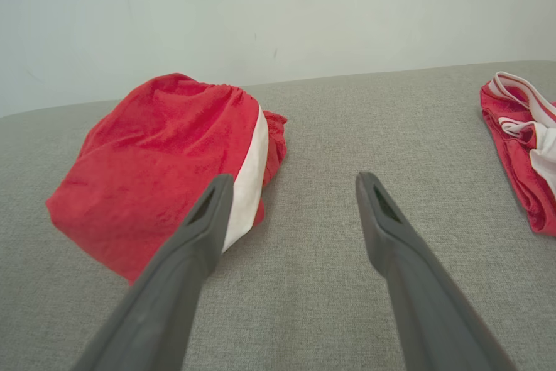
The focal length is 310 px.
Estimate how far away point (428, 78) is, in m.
0.403
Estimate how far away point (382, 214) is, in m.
0.090
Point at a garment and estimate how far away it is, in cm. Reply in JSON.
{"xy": [188, 130], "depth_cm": 21.4}
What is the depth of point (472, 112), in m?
0.312
